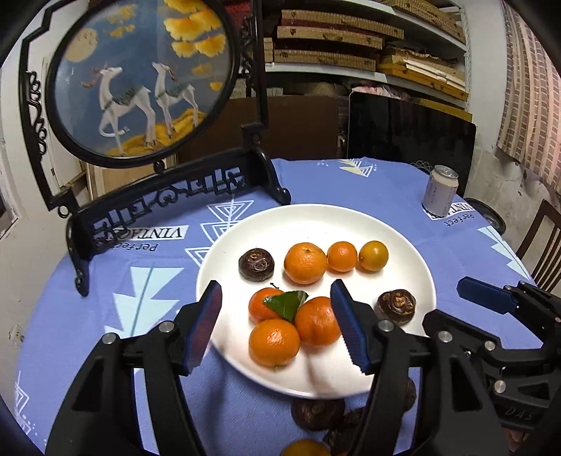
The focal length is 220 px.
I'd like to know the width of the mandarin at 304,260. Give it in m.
0.044
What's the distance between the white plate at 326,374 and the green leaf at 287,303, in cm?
7.4
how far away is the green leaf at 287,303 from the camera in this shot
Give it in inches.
6.7
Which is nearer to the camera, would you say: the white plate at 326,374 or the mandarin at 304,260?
white plate
